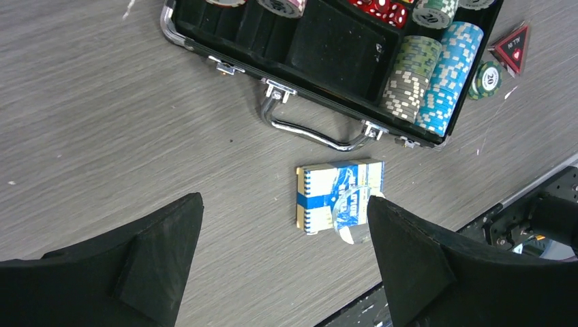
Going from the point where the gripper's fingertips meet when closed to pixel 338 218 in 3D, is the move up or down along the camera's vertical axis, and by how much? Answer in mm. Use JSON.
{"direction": "down", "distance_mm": 36}

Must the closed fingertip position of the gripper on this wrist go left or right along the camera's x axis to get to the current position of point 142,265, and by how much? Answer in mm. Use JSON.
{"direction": "left", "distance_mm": 41}

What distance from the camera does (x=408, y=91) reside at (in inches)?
10.73

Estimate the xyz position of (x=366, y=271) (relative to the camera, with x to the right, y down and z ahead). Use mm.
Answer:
(96, 133, 365)

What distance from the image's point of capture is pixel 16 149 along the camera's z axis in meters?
0.214

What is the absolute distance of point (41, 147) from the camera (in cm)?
21.9

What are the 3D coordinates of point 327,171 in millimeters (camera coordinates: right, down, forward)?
(37, 7, 287)

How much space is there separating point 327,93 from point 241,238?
162mm

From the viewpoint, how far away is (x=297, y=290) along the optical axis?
0.333 metres

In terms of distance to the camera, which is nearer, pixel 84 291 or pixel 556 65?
pixel 84 291

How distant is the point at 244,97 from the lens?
0.871ft

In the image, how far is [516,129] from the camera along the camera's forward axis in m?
0.409

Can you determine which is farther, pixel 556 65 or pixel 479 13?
pixel 556 65

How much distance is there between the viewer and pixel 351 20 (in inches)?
10.92

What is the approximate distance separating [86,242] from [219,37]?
0.559 ft

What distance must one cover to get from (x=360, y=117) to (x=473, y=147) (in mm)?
211

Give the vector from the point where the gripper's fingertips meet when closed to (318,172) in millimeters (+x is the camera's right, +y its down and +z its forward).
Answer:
(32, -10, 135)

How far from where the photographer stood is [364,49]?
28.9 cm

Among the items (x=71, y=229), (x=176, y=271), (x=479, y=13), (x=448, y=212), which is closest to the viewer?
(x=176, y=271)

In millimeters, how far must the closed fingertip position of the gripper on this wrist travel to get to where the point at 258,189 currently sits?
142

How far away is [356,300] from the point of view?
0.372m

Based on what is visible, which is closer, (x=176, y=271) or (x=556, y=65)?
(x=176, y=271)

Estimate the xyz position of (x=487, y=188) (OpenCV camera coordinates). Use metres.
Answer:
(0.282, 0.034, 0.415)

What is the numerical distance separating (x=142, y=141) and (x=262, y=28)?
0.138 m

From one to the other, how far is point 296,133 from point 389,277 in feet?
0.603

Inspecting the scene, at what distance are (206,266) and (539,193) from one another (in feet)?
1.613

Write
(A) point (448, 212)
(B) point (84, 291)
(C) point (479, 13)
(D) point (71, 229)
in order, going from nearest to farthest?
(B) point (84, 291) < (D) point (71, 229) < (C) point (479, 13) < (A) point (448, 212)
